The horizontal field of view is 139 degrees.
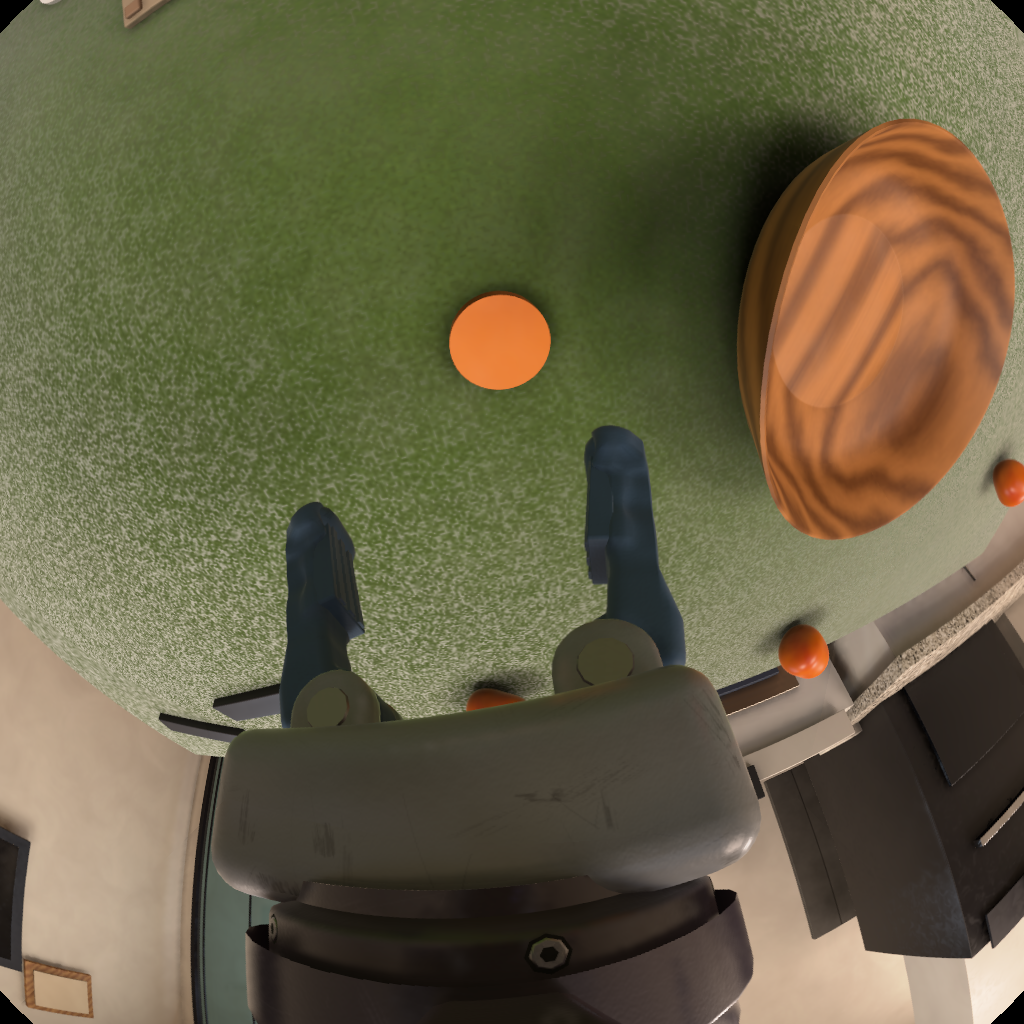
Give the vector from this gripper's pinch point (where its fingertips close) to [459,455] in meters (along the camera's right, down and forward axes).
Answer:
(-0.020, -0.032, 0.158)

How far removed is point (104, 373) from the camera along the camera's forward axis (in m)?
0.190

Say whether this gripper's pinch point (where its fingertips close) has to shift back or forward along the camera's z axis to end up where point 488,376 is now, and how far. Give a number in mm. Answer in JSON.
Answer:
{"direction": "forward", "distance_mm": 110}

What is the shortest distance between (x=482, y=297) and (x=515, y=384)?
0.055m

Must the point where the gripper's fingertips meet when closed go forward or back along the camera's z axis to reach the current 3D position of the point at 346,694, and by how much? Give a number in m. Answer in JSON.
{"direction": "back", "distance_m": 0.054}

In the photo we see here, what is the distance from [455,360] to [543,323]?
0.053m

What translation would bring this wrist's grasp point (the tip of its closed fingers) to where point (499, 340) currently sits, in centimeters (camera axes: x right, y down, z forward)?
(0.8, -8.8, 9.7)

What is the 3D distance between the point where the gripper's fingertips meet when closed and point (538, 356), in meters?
0.137

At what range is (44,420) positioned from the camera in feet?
0.628

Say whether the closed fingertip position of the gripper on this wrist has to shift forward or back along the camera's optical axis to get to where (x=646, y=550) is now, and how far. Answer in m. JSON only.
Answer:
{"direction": "back", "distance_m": 0.040}

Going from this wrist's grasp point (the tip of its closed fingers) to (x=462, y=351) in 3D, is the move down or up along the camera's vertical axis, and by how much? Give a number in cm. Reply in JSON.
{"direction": "up", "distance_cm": 8.3}

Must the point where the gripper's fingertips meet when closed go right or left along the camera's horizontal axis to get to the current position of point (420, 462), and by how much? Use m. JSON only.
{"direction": "left", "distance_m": 0.047}

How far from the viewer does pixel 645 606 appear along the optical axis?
0.072 m

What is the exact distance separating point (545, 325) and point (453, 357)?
5.4 centimetres

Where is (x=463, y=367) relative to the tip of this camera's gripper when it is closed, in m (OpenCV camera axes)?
(-0.012, -0.075, 0.105)

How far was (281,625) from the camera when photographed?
37.6 centimetres

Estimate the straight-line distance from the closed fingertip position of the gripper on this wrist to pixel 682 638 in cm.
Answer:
7.6

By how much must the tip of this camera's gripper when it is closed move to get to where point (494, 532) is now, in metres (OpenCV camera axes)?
(0.002, 0.022, 0.206)

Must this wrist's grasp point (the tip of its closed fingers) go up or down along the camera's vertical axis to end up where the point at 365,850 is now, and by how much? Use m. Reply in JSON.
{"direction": "down", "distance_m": 0.044}

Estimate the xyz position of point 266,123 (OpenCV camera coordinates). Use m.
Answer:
(-0.129, -0.205, 0.127)
